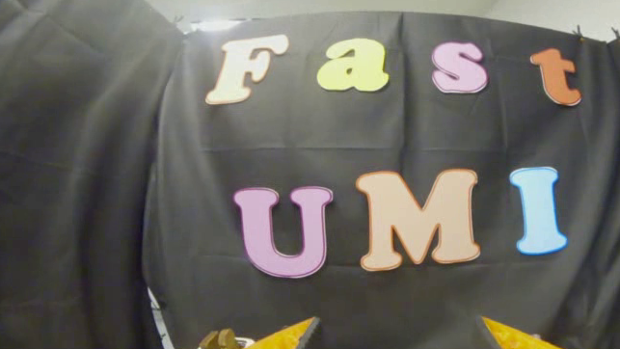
Operator: Give me the depth of point <564, 27>.
Robot: About 1161 mm.
Operator: Tell me how far it is between point <564, 27> and point <227, 196>.
Robot: About 1944 mm.
Operator: Tell me how far into the scene point <227, 196> sits, measured from the camera.
Robot: About 1011 mm.
Operator: Depth to point <308, 166>, please.
Robot: About 970 mm.
